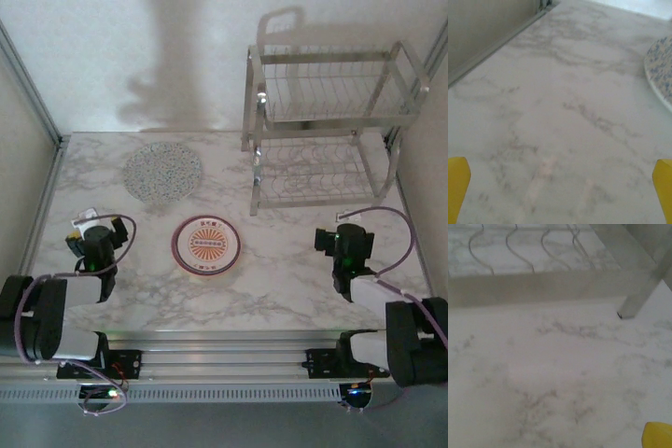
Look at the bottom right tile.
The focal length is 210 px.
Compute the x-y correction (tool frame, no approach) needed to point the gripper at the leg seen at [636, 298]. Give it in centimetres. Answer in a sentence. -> The horizontal and vertical correction to target the leg seen at [636, 298] is 9.8 cm right and 3.4 cm up.
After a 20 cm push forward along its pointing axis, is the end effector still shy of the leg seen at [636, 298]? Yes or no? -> no
